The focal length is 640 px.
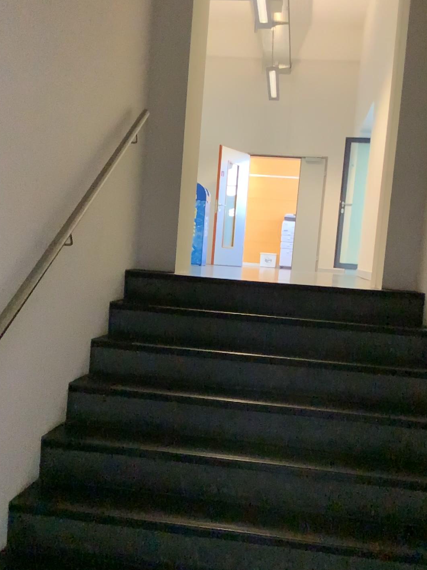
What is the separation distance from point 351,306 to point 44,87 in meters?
1.89

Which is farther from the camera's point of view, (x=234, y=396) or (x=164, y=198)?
(x=164, y=198)

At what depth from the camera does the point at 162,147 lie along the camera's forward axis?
3898mm

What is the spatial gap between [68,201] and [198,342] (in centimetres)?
100

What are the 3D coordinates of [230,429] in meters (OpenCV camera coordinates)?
(0.07, 0.62, 2.72)

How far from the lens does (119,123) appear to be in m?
3.21

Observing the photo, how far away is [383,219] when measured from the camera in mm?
3732

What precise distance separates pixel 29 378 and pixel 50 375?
24 cm

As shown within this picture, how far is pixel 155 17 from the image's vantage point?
3739 millimetres

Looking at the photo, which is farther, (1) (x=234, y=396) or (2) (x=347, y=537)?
(1) (x=234, y=396)

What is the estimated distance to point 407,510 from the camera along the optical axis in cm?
234

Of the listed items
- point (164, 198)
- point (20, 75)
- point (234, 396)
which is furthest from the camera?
point (164, 198)

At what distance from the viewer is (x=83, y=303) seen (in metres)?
2.99

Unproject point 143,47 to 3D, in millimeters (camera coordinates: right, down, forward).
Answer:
(-392, -1333, 3638)

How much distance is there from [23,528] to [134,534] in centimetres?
40

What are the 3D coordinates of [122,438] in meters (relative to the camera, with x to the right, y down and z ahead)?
(-0.38, 0.65, 2.68)

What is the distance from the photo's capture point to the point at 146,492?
2.48 metres

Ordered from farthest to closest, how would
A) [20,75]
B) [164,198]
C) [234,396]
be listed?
1. [164,198]
2. [234,396]
3. [20,75]

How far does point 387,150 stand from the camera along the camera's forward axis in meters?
3.74

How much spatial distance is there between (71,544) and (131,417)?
65 centimetres

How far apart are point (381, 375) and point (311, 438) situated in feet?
1.80

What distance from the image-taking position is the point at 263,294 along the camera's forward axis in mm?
3529

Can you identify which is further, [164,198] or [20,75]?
[164,198]
